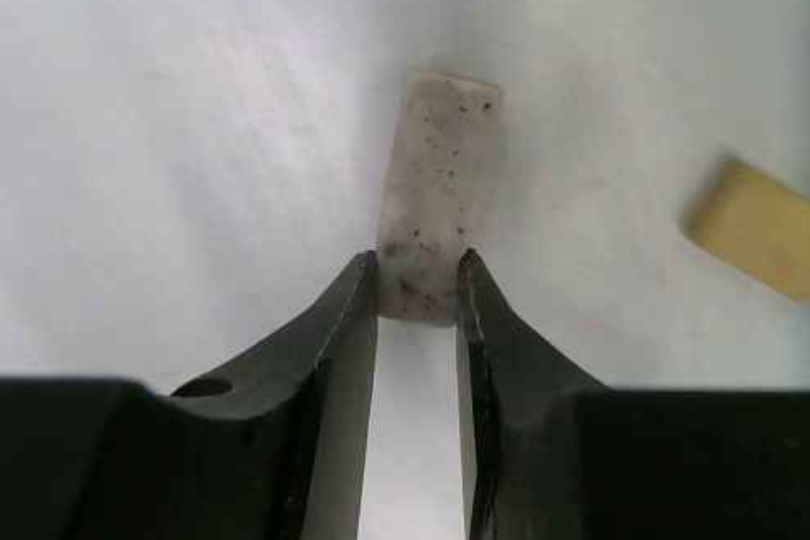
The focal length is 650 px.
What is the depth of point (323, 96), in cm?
15.3
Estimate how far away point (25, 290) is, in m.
0.167
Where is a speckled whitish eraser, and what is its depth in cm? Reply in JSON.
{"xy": [443, 180], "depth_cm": 13.8}
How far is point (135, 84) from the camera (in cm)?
15.3
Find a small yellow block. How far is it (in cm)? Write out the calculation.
Pixel: (771, 228)
Edge pixels: (744, 271), (794, 190)
Size in the image = √((794 − 744)² + (271 − 190)²) = 95 px
True size ≈ 2.2 cm
Distance from the camera = focal length × true size / size in the image = 650 × 2.2 / 95 = 15.1 cm
